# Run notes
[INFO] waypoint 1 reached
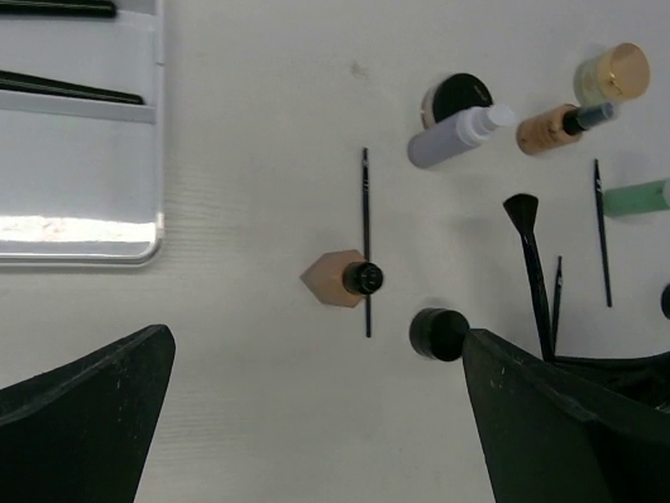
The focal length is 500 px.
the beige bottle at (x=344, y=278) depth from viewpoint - 324mm
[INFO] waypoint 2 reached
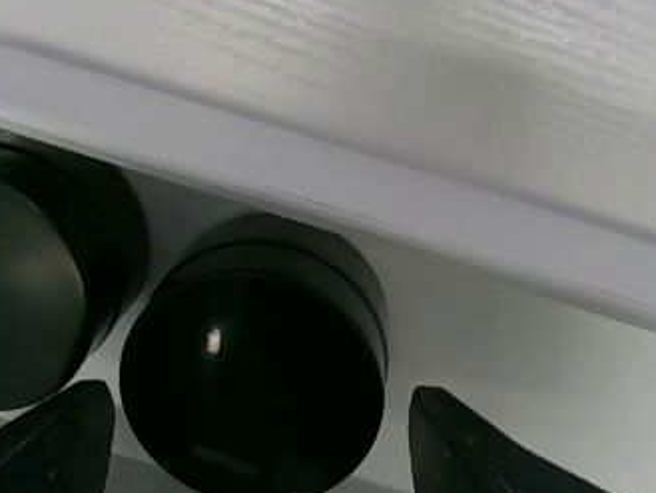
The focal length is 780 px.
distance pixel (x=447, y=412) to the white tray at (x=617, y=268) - 39mm
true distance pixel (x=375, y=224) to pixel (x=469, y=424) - 34mm
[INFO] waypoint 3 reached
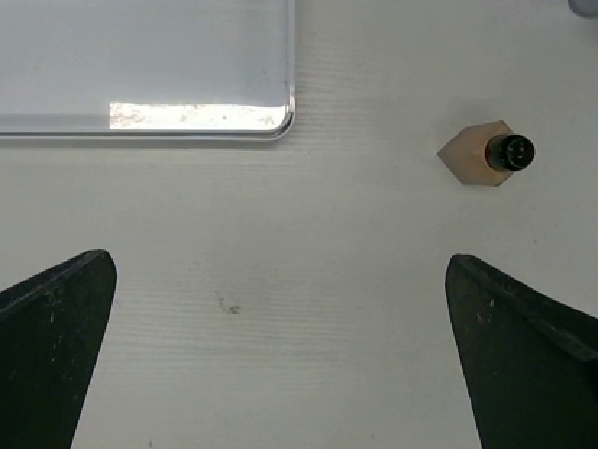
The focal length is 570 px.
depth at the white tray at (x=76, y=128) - 393mm
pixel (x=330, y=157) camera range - 412mm
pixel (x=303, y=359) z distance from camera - 425mm
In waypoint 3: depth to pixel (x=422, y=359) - 431mm
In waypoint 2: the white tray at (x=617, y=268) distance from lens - 136mm
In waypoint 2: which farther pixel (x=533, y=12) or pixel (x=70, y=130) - pixel (x=533, y=12)
